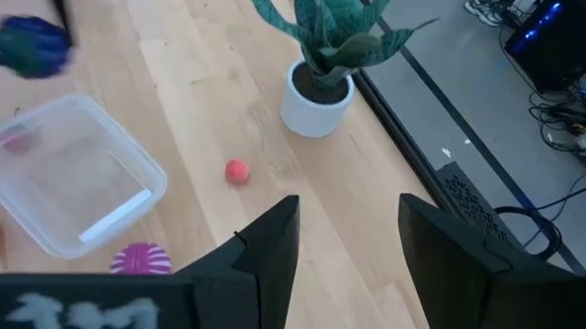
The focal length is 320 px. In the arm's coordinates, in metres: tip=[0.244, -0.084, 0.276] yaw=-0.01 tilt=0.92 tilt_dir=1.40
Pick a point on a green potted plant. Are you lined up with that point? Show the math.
Green potted plant: pixel (341, 48)
Going straight down, the gripper lands at: (273, 302)
Error right in the picture ≈ 0.034 m
Error up in the picture ≈ 0.207 m
Picture right, in the arm's axes = (cos(yaw), sin(yaw)) = (cos(-0.01), sin(-0.01)) = (1.000, -0.010)
Picture up, in the arm's axes = (-sin(yaw), cos(yaw)) = (0.010, 1.000)
Move = error right × picture right + error up × picture up = 0.034 × (1.000, -0.010) + 0.207 × (0.010, 1.000) = (0.036, 0.207) m
Goal = tip + move = (0.244, -0.084) + (0.036, 0.207) = (0.280, 0.123) m
Distance to move = √(0.036² + 0.207²) = 0.210 m
Lined up (within 0.02 m)? 0.210 ≥ 0.02, so no
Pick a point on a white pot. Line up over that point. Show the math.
White pot: pixel (310, 118)
Going straight down, the gripper lands at: (273, 302)
Error right in the picture ≈ 0.030 m
Error up in the picture ≈ 0.225 m
Picture right, in the arm's axes = (cos(yaw), sin(yaw)) = (cos(-0.01), sin(-0.01)) = (1.000, -0.010)
Picture up, in the arm's axes = (-sin(yaw), cos(yaw)) = (0.010, 1.000)
Move = error right × picture right + error up × picture up = 0.030 × (1.000, -0.010) + 0.225 × (0.010, 1.000) = (0.032, 0.225) m
Goal = tip + move = (0.244, -0.084) + (0.032, 0.225) = (0.276, 0.141) m
Distance to move = √(0.032² + 0.225²) = 0.227 m
Lined up already (within 0.02 m)? 0.227 ≥ 0.02, so no
